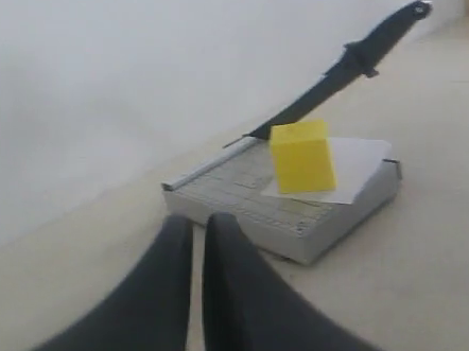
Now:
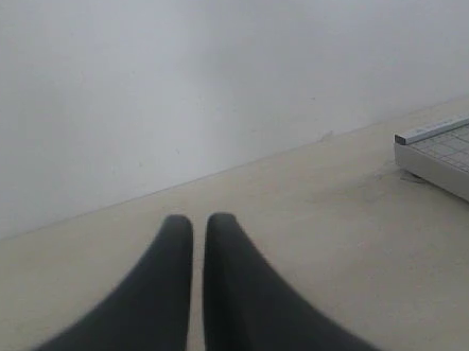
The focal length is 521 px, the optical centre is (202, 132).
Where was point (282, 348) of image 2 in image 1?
on the gripper
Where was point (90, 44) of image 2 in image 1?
out of view
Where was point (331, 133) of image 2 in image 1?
[107, 189]
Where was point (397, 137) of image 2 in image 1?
[163, 185]
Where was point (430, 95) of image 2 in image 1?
[190, 140]
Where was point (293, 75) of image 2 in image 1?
[58, 139]
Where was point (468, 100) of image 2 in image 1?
[222, 139]
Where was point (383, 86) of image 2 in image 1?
[148, 137]
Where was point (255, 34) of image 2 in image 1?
[9, 103]
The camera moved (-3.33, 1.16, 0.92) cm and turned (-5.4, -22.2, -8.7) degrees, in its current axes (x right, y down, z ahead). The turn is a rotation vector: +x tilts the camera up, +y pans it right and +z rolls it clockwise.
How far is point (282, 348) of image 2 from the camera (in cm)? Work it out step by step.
Same point in image 1: it moves with the camera, so can't triangulate
Estimated depth ≈ 6.4 cm
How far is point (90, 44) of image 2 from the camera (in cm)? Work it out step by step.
Same point in image 1: out of view, so can't triangulate
Estimated depth ≈ 63.5 cm
